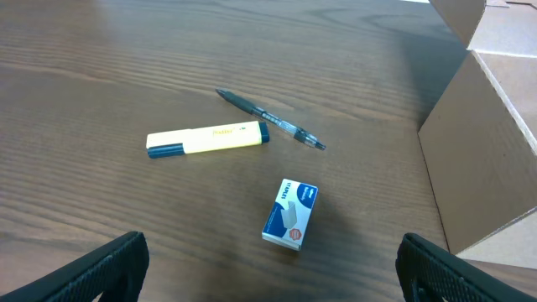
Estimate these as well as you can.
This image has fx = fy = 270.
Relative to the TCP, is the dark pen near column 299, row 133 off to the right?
Yes.
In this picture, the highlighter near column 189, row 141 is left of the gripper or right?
It's left for the highlighter near column 189, row 141.
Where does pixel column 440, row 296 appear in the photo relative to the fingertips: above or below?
In the photo, pixel column 440, row 296 is below the fingertips.
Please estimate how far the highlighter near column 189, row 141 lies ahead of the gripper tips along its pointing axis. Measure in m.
Around 0.166 m to go.
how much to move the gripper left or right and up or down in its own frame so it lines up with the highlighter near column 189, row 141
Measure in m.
Move 0.077 m to the left and 0.033 m down.
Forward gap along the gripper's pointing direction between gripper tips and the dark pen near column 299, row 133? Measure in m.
0.188 m ahead.
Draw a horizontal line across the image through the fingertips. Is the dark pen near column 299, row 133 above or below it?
The dark pen near column 299, row 133 appears above the fingertips in the image.
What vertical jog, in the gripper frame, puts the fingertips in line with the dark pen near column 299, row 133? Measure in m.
The up/down offset of the dark pen near column 299, row 133 from the tool axis, in gripper coordinates, is 0.035 m down.
